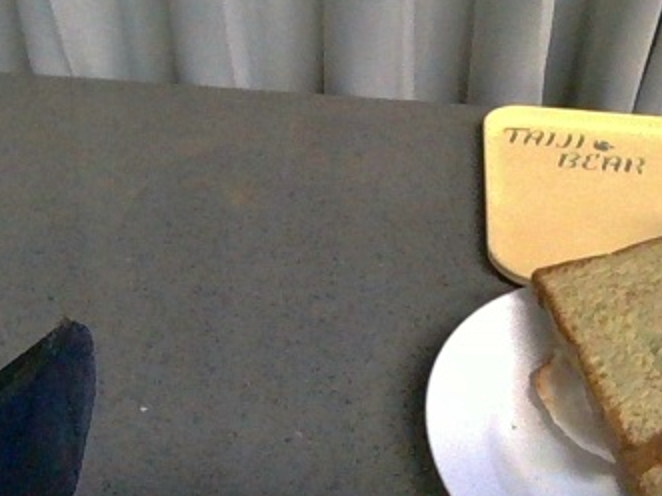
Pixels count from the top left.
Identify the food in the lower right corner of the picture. It is a sandwich made with sliced bread.
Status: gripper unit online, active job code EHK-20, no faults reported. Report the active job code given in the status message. The active job code is EHK-20.
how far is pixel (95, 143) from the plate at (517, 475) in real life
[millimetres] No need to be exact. Roughly 426 millimetres in a straight line.
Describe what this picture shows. A dark grey tabletop in front of a pale pleated curtain holds a sandwich on a white plate and a yellow board marked "TAIJI BEAR" at the right, with a dark blue pointed object at the lower left.
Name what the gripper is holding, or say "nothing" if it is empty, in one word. Nothing
